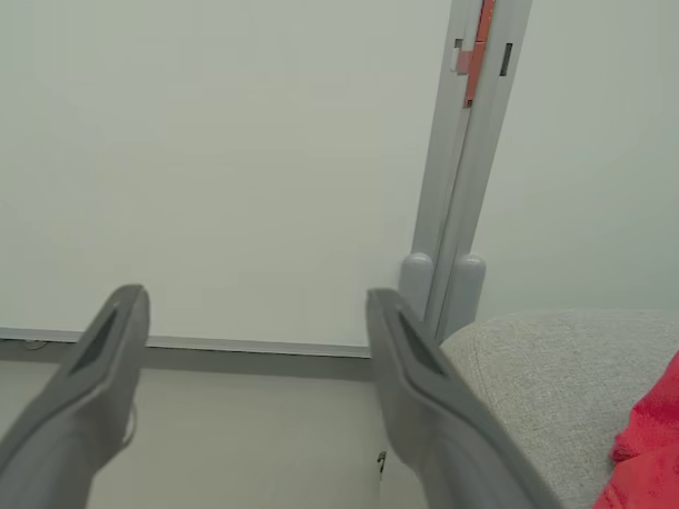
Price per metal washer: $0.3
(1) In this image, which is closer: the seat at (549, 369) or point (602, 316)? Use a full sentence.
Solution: Depth-wise, of the seat at (549, 369) and point (602, 316), the nearer is the seat at (549, 369).
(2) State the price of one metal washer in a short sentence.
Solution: One metal washer costs $0.3.
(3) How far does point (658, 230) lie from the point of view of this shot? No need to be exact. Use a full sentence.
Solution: Point (658, 230) lies at roughly 74 cm from the camera.
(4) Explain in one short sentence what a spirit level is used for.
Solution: A spirit level is used to check whether a surface is perfectly horizontal or vertical.
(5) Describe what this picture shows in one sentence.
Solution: Two grey gripper fingers reach into view in front of large white panels with grey metal edges, with a light grey fabric-covered object and some bright red cloth at the lower right.
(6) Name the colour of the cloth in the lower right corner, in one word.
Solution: Red
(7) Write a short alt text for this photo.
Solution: A gripper's two fingers in front of white panels, beside a grey upholstered object and red cloth.
